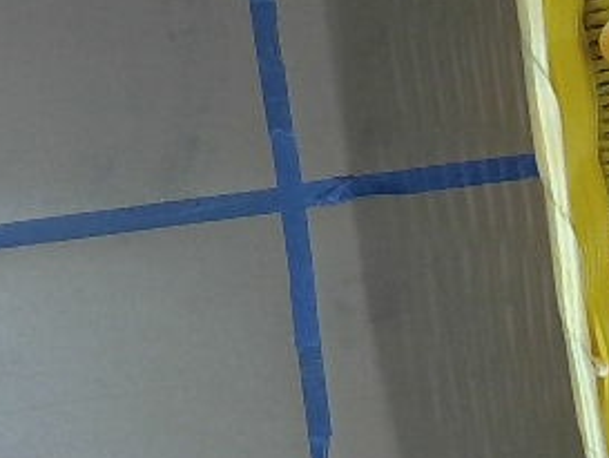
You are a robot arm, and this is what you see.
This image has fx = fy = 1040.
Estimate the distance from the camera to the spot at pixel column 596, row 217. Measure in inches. 15.0 inches
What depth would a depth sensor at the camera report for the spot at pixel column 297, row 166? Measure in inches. 16.1 inches
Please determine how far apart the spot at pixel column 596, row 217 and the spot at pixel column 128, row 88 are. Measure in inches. 7.2 inches
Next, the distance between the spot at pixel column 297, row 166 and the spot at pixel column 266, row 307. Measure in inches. 2.3 inches
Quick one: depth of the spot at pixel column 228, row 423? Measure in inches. 16.7 inches
